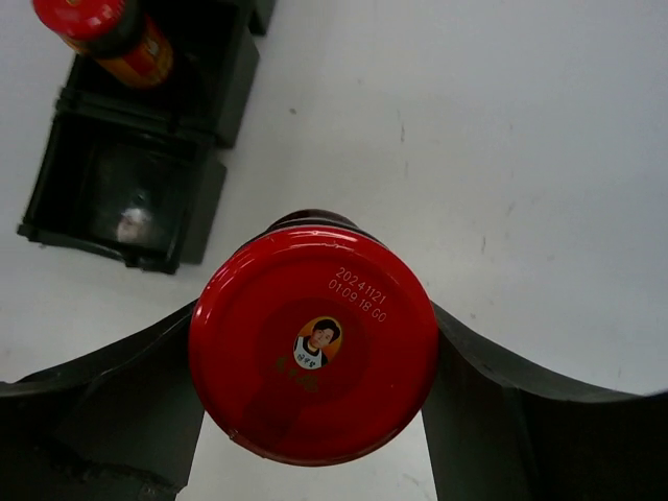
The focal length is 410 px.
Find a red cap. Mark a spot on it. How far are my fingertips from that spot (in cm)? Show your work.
Where the fingertips would meet: pixel (317, 302), depth ≈ 14.9 cm
Red cap: pixel (314, 331), depth ≈ 10.9 cm
Ahead = object depth - fingertip depth = 10.9 - 14.9 = -4.0 cm
Right of the fingertips ≈ 0.1 cm
Down from the fingertips ≈ 0.3 cm
Straight-line distance = sqrt(ahead^2 + right^2 + down^2) = sqrt((-4.0)^2 + 0.1^2 + 0.3^2) = 4.0 cm
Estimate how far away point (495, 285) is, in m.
0.39
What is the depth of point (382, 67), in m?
0.42
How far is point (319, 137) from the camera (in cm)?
42.0
